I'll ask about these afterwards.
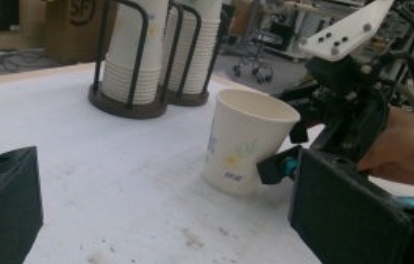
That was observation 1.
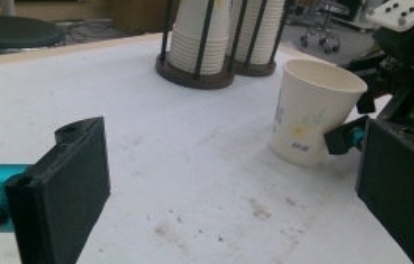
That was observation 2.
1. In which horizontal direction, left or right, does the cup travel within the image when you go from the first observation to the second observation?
Right.
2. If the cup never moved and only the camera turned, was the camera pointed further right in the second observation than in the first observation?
No.
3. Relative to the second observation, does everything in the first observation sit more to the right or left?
Left.
